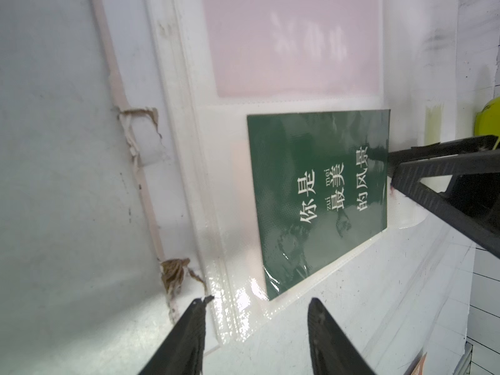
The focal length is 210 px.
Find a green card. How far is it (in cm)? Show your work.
Pixel: (318, 155)
Edges: (318, 112), (324, 266)
Span in pixels = √((324 − 318)² + (266 − 112)²) = 154 px
Physical span ≈ 10.1 cm
Depth = focal length × physical span / span in pixels = 210 × 10.1 / 154 = 13.8 cm
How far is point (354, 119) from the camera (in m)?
0.145
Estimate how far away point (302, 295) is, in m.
0.158
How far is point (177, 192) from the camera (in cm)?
10.0
